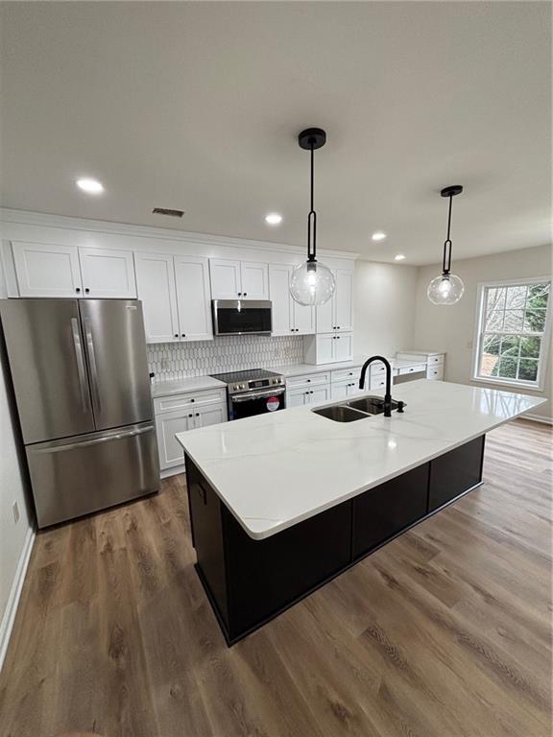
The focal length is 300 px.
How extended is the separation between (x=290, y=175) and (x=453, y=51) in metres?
1.03

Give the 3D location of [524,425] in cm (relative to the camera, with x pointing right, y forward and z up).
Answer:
(362, 433, -83)

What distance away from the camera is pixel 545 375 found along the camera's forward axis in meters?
4.32

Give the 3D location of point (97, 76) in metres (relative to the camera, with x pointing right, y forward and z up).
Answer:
(-0.67, 1.12, 1.10)

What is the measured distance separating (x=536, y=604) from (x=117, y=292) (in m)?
3.78

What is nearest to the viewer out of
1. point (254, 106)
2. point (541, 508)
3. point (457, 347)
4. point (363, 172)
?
point (254, 106)

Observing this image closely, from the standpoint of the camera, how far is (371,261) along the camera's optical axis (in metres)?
5.05

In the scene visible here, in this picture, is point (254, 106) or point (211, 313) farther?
point (211, 313)

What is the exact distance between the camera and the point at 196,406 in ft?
10.2

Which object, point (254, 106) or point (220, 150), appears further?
point (220, 150)

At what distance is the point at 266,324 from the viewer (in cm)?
367

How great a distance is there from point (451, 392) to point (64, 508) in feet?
11.2

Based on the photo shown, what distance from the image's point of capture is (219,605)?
1591 mm

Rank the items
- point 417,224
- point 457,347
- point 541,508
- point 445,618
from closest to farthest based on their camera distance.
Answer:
point 445,618, point 541,508, point 417,224, point 457,347

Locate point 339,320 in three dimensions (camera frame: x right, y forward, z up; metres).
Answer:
(0.93, 4.41, 0.72)

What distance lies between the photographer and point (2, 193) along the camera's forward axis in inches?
79.9

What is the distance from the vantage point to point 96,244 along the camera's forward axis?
269 cm

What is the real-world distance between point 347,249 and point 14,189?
345 centimetres

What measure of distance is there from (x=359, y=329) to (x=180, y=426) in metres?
3.46

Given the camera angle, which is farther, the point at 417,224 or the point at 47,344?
the point at 417,224

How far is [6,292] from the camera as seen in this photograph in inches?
92.6

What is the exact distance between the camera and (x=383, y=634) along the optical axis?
4.97 feet

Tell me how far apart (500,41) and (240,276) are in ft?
9.02
